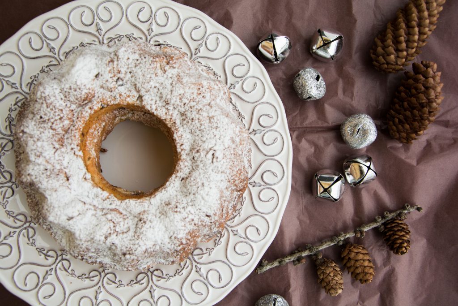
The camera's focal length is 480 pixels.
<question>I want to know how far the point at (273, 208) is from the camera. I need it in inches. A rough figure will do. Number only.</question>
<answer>17</answer>
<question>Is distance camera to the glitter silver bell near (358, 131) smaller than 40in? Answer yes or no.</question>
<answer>yes</answer>
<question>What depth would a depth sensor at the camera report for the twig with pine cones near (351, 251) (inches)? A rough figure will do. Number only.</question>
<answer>18</answer>
